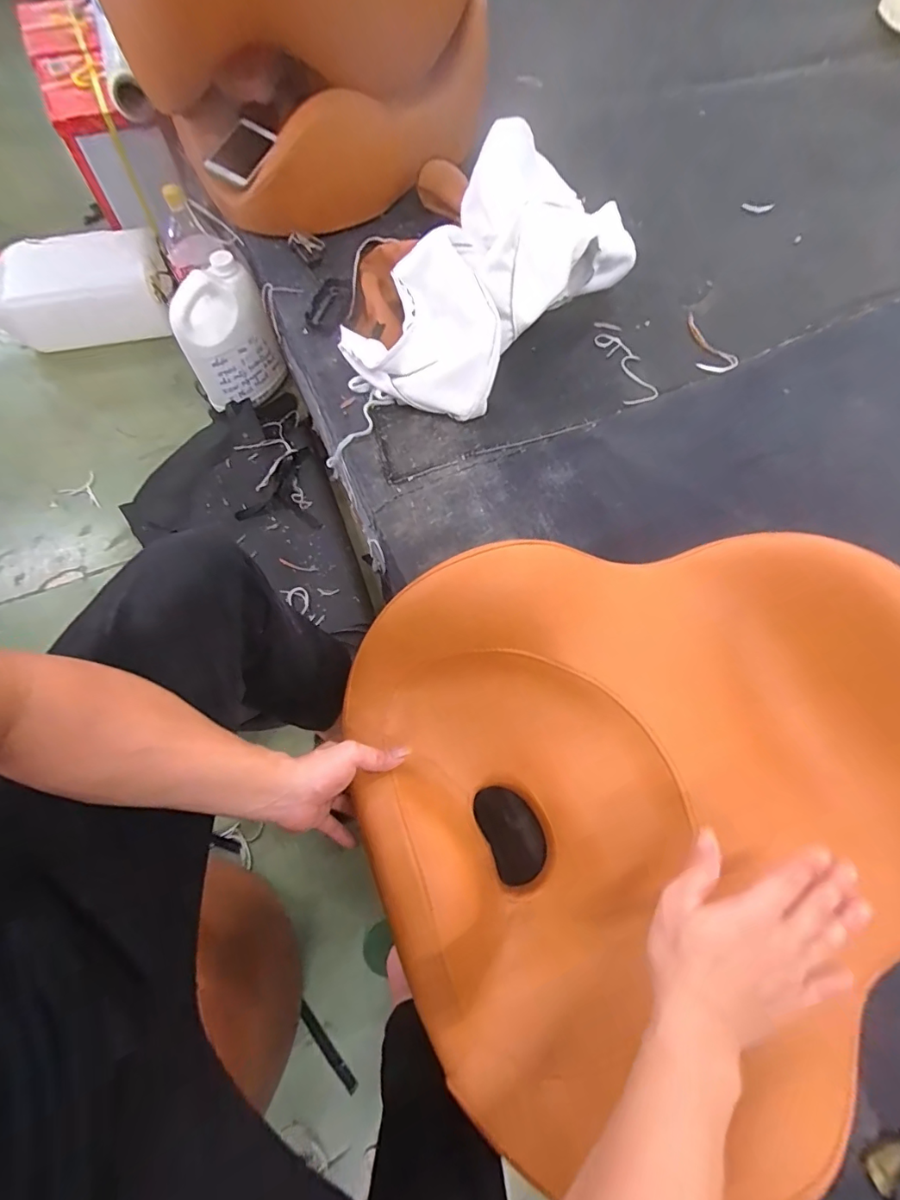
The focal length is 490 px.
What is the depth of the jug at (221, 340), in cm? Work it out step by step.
Opposite edges: (194, 270), (260, 403)
Actual span ~ 31.0 cm
Span in the image = sqrt((260 - 194)**2 + (403 - 270)**2) = 148 px
Distance = focal length * actual span / span in the image = 490 * 31.0 / 148 = 102.6 cm
